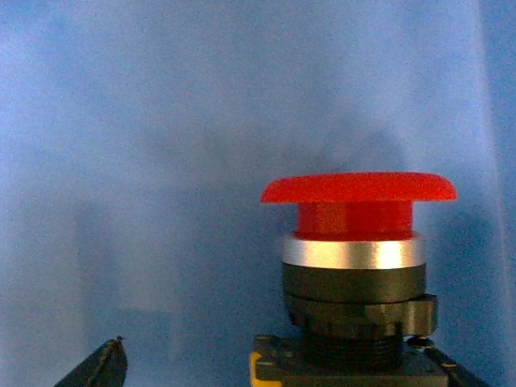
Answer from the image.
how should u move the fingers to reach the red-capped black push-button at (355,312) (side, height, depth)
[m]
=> right 0.015, up 0.021 and back 0.015
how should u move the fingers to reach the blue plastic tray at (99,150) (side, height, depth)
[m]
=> left 0.044, up 0.035 and forward 0.039
